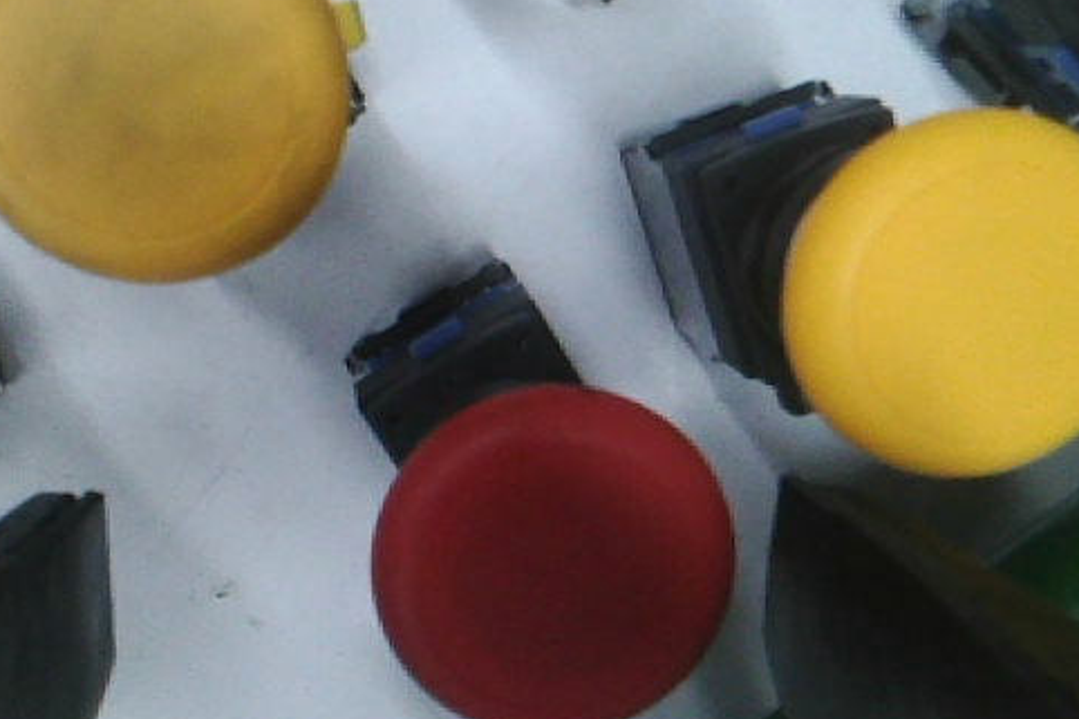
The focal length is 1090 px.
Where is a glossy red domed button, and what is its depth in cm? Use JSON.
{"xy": [556, 536], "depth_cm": 11.3}
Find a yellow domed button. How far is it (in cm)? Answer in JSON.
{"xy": [968, 285], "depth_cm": 11.1}
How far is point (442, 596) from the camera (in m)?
0.113
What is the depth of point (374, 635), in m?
0.195
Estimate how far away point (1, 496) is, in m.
0.184
